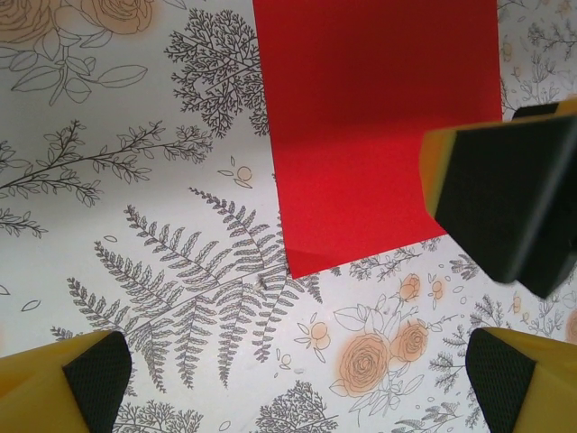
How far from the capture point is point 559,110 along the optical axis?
7.70 inches

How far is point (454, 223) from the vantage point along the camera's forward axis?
0.438 ft

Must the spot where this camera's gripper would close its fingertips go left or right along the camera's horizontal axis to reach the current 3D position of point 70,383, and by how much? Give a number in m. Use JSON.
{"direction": "left", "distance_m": 0.047}

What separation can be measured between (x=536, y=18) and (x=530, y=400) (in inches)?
12.72

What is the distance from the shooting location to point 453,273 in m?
0.254

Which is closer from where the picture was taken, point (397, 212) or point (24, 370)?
point (24, 370)

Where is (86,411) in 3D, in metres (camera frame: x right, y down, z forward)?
(-0.045, 0.042, 0.076)

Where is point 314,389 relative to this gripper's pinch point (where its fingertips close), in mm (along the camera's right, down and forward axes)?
(11, 67, 112)

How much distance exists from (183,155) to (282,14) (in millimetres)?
91

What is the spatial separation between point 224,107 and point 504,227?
0.130m

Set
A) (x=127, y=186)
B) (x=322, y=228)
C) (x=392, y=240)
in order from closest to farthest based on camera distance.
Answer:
1. (x=127, y=186)
2. (x=322, y=228)
3. (x=392, y=240)

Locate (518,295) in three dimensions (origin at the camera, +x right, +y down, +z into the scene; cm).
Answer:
(19.1, 6.6, 29.3)

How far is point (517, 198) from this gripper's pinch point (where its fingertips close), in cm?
8.4

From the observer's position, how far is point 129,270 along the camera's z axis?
15.6 centimetres

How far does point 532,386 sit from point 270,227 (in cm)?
13.4

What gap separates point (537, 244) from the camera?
116 mm

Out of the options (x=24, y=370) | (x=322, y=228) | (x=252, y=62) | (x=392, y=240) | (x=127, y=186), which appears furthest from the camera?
(x=392, y=240)

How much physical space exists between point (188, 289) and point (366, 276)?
10.7 cm

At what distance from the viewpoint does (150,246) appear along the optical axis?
6.28 inches

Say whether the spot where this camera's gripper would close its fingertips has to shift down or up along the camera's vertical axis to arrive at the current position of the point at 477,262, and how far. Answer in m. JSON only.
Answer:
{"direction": "up", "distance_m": 0.018}

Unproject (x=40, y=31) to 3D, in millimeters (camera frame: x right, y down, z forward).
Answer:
(-98, -73, 136)

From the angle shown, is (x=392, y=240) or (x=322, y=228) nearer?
(x=322, y=228)

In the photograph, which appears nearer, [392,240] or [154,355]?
[154,355]

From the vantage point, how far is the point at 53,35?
0.138m

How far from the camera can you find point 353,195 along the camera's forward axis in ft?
0.686

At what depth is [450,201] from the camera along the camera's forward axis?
0.437ft

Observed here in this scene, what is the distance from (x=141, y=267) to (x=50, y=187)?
4.9cm
